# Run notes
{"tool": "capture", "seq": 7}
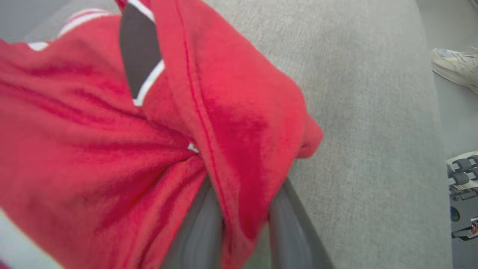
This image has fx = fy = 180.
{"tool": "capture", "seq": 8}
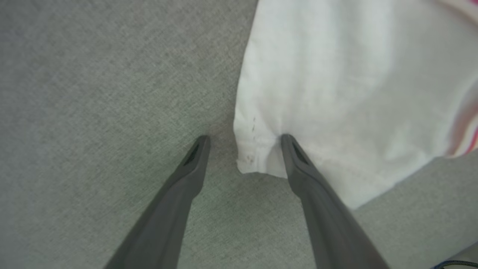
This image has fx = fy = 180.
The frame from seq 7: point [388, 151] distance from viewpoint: 14.3cm
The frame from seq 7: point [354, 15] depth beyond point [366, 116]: 6.6cm
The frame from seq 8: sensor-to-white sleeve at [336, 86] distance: 8.7cm
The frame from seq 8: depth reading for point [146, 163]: 9.5cm
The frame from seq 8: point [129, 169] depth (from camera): 9.7cm
